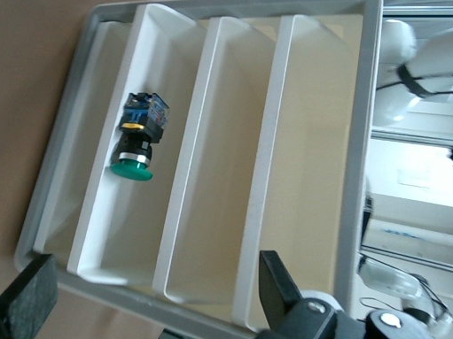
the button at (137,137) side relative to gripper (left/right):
left
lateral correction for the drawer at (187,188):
right
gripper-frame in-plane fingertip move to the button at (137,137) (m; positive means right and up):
-0.03, 0.04
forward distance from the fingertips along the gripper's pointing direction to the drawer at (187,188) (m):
0.13
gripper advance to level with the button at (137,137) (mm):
154
